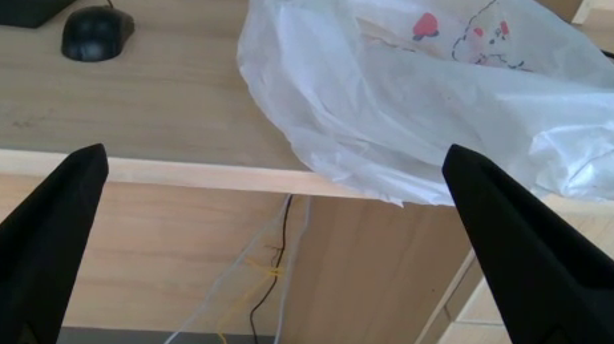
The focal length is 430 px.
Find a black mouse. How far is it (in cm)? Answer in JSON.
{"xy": [97, 27], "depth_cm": 36.3}
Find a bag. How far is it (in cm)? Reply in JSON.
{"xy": [404, 60], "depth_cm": 20.4}
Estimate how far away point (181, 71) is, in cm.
35.9
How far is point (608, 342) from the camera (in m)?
0.069
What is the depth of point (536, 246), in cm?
8.9
